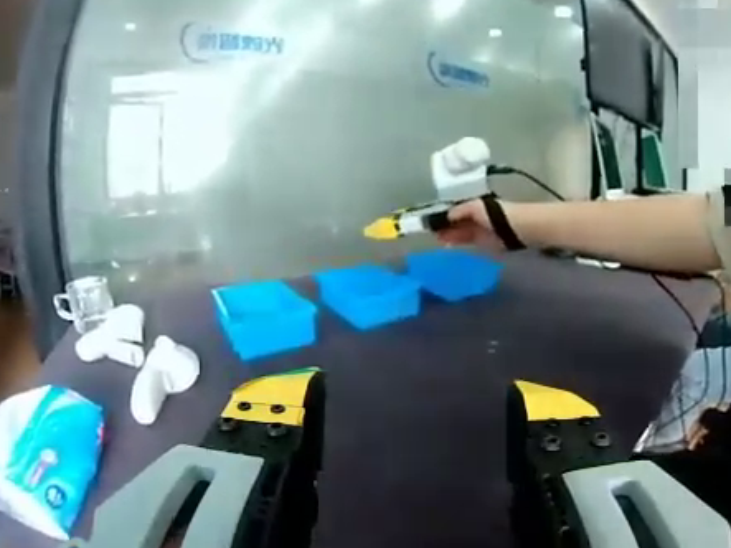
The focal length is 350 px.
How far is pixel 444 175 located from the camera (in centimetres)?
40.5

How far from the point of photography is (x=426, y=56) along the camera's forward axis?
0.802m

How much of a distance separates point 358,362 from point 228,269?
1.431 ft

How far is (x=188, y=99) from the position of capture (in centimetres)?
58.7

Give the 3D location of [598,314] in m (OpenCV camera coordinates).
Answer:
(0.361, 0.075, 0.464)

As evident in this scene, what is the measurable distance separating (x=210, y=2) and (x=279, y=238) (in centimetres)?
55.9

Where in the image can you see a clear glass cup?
(84, 297)

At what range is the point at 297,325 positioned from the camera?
444 millimetres

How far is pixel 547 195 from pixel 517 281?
687mm

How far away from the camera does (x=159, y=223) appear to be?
24.73 inches

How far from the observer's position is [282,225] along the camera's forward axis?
0.756m

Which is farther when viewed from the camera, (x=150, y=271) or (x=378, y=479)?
(x=150, y=271)

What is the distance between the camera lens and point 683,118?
6.056 feet

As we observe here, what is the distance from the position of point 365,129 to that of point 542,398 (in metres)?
0.795

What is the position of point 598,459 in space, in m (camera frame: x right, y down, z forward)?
(0.052, 0.047, 0.061)

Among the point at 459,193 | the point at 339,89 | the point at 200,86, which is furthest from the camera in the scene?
the point at 339,89

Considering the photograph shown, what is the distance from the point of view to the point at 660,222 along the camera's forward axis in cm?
27.7

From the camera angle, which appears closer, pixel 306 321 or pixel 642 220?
pixel 642 220

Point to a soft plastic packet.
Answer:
[40,456]
